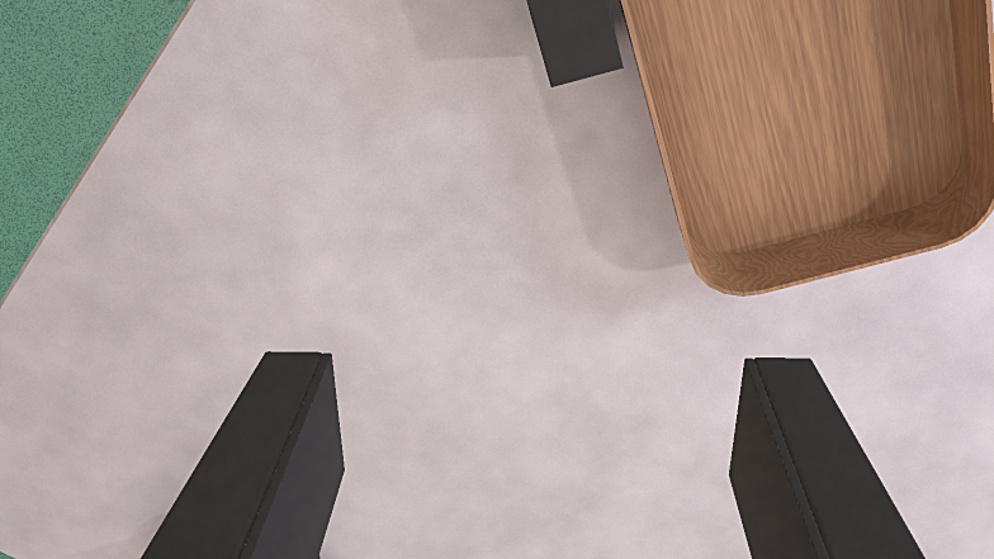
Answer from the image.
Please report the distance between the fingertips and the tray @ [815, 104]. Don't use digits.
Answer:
Thirty-one centimetres
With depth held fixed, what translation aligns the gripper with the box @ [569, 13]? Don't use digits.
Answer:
One centimetre right and one centimetre up
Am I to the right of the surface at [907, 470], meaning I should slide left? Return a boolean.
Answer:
False
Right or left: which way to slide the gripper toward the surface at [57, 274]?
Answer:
Left
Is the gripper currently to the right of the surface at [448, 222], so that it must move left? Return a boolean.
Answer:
True
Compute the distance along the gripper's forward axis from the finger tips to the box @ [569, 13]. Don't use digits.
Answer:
Twenty-three centimetres
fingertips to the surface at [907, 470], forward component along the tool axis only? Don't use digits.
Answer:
Twenty-nine centimetres
